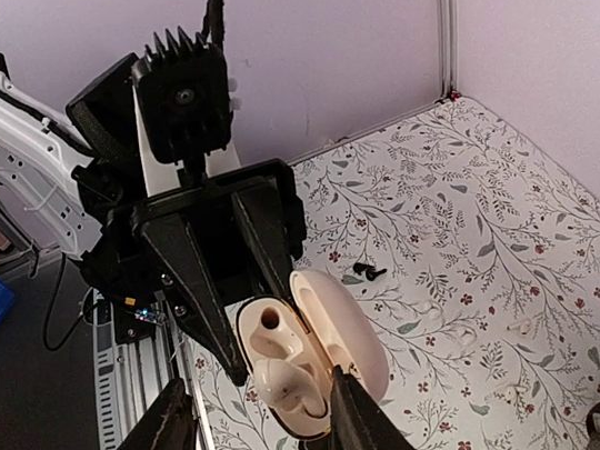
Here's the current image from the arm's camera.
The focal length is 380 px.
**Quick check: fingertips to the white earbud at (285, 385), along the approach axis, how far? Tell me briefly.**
0.6 cm or so.

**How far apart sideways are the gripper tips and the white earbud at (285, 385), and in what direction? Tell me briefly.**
0.7 cm right or so.

